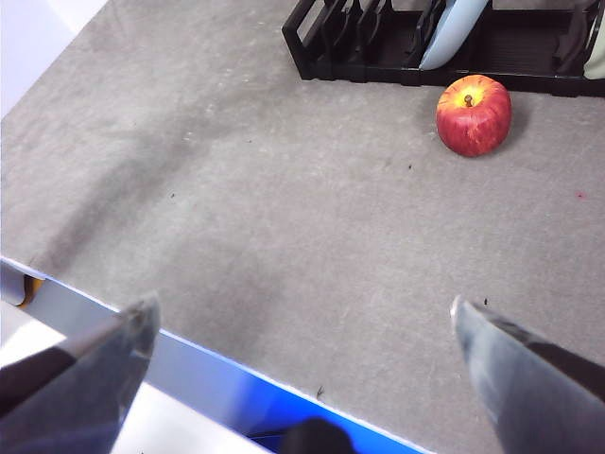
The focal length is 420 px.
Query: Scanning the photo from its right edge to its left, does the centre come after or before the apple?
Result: After.
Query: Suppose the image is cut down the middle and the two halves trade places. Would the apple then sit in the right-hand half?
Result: No.
